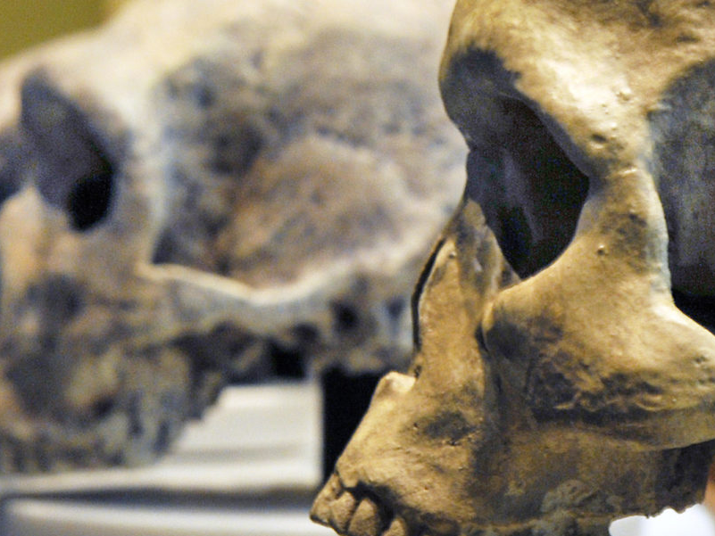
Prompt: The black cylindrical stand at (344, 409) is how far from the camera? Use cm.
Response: about 50.9 cm

